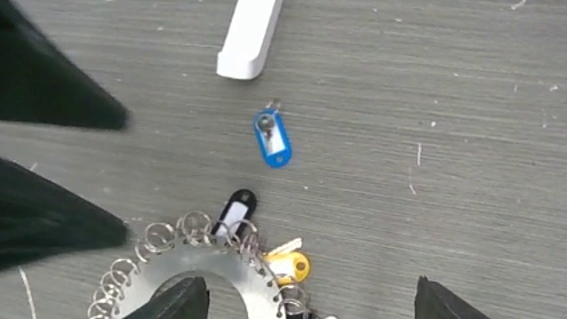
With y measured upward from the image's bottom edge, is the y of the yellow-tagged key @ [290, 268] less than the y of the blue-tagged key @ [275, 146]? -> yes
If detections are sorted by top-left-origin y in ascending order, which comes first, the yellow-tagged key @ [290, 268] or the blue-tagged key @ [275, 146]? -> the blue-tagged key
